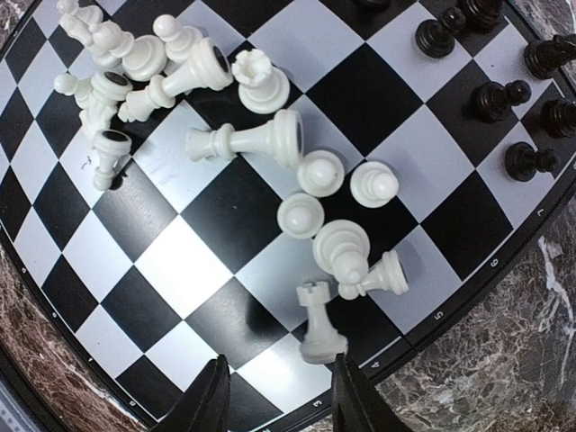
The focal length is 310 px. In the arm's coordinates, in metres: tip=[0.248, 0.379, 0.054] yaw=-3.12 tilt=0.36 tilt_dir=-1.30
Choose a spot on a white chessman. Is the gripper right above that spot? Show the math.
White chessman: pixel (387, 276)
Where the gripper would land: (286, 341)
Gap right in the picture: about 0.038 m
Gap up in the picture: about 0.029 m
Picture right, in the arm's axes = (cos(yaw), sin(yaw)) = (cos(-3.12), sin(-3.12)) = (-1.000, -0.022)
Picture up, in the arm's axes = (-sin(yaw), cos(yaw)) = (0.022, -1.000)
Move = gap right * picture right + gap up * picture up = 0.038 * (-1.000, -0.022) + 0.029 * (0.022, -1.000) = (-0.037, -0.030) m
Goal = tip + move = (0.248, 0.379) + (-0.037, -0.030) = (0.211, 0.349) m
Distance to move = sqrt((-0.037)^2 + (-0.030)^2) = 0.048 m
Lined up (within 0.02 m)? 0.048 >= 0.02, so no
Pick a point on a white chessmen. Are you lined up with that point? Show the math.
White chessmen: pixel (322, 344)
Where the gripper would land: (286, 341)
Gap right in the picture: about 0.014 m
Gap up in the picture: about 0.006 m
Picture right, in the arm's axes = (cos(yaw), sin(yaw)) = (cos(-3.12), sin(-3.12)) = (-1.000, -0.022)
Picture up, in the arm's axes = (-sin(yaw), cos(yaw)) = (0.022, -1.000)
Move = gap right * picture right + gap up * picture up = 0.014 * (-1.000, -0.022) + 0.006 * (0.022, -1.000) = (-0.014, -0.006) m
Goal = tip + move = (0.248, 0.379) + (-0.014, -0.006) = (0.234, 0.373) m
Distance to move = sqrt((-0.014)^2 + (-0.006)^2) = 0.015 m
Lined up (within 0.02 m)? 0.015 < 0.02, so yes
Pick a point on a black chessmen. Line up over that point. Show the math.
Black chessmen: pixel (435, 35)
Where the gripper would land: (286, 341)
Gap right in the picture: about 0.056 m
Gap up in the picture: about 0.116 m
Picture right, in the arm's axes = (cos(yaw), sin(yaw)) = (cos(-3.12), sin(-3.12)) = (-1.000, -0.022)
Picture up, in the arm's axes = (-sin(yaw), cos(yaw)) = (0.022, -1.000)
Move = gap right * picture right + gap up * picture up = 0.056 * (-1.000, -0.022) + 0.116 * (0.022, -1.000) = (-0.053, -0.117) m
Goal = tip + move = (0.248, 0.379) + (-0.053, -0.117) = (0.195, 0.262) m
Distance to move = sqrt((-0.053)^2 + (-0.117)^2) = 0.128 m
Lined up to begin with (within 0.02 m)? 0.128 >= 0.02, so no
